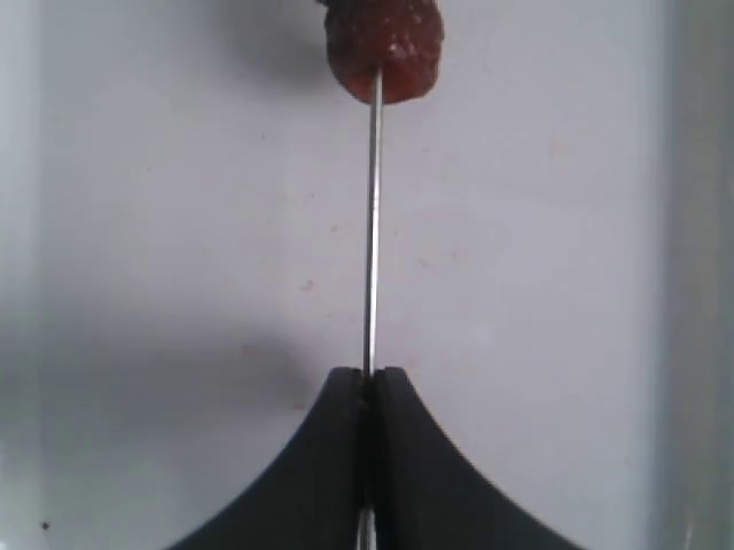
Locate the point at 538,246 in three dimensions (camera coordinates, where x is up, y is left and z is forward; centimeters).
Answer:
(0.1, -4.0, 13.2)

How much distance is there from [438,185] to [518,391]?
5.2 cm

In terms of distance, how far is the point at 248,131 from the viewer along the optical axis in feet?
0.467

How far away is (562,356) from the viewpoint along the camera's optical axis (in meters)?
0.132

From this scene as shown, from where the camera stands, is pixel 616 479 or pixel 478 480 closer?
pixel 478 480

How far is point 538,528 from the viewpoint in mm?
65

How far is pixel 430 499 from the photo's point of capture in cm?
7.1

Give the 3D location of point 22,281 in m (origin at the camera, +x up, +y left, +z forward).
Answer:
(-0.008, 0.092, 0.154)

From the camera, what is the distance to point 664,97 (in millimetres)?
126

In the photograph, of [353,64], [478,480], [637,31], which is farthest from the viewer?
[637,31]

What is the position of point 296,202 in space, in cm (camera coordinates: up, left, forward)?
(1.3, 1.7, 14.1)

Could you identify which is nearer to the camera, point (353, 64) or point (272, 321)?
point (353, 64)

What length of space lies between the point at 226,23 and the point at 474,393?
110 millimetres

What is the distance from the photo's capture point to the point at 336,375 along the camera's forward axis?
0.366 ft

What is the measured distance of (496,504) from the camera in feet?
0.231

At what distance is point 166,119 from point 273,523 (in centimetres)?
11.2

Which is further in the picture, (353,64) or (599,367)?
(599,367)

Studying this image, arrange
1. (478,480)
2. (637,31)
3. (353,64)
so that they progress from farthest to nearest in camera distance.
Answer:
(637,31) > (353,64) > (478,480)

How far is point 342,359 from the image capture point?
14.0 centimetres

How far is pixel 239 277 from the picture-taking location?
14.4cm

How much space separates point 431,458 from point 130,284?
100 mm

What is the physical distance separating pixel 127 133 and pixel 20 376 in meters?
0.072

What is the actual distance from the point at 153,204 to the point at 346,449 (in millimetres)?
92
